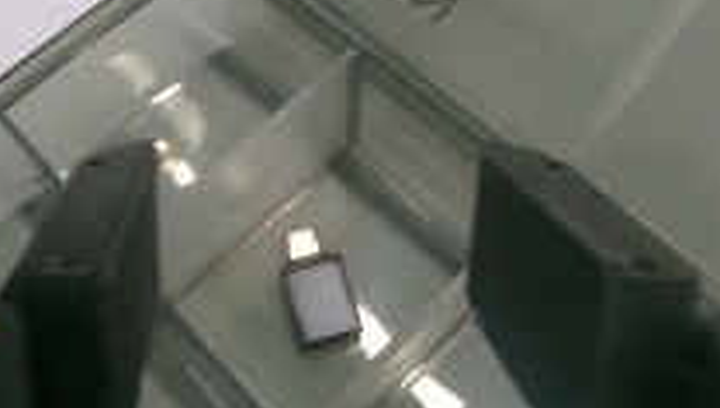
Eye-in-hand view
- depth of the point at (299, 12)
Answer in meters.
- 0.165 meters
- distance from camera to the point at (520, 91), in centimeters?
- 20.0 centimeters
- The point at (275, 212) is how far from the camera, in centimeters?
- 18.3 centimeters
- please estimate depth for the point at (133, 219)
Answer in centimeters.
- 8.3 centimeters
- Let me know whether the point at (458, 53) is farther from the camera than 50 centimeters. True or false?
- false
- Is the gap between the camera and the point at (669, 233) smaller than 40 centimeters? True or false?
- true
